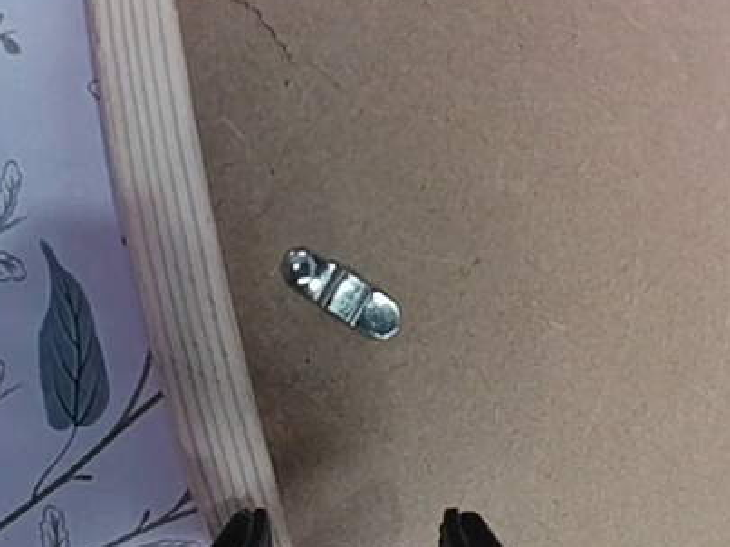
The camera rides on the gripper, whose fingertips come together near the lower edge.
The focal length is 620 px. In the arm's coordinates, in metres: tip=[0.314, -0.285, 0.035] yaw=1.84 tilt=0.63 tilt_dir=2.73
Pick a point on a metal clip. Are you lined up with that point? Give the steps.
Metal clip: at (314, 276)
Spot straight below the gripper: (316, 498)
Offset right in the image ≈ 0.001 m
Offset up in the image ≈ 0.043 m
Image right, in the arm's axes = (cos(yaw), sin(yaw)) = (cos(1.84), sin(1.84)) = (-0.266, 0.964)
Image up, in the arm's axes = (-sin(yaw), cos(yaw)) = (-0.964, -0.266)
Move = offset right · image right + offset up · image up = 0.001 · (-0.266, 0.964) + 0.043 · (-0.964, -0.266) = (-0.042, -0.010) m
New position = tip + move = (0.314, -0.285) + (-0.042, -0.010) = (0.272, -0.295) m
Distance to move = √((-0.042)² + (-0.010)²) = 0.043 m
Lined up (within 0.02 m)? 0.043 ≥ 0.02, so no
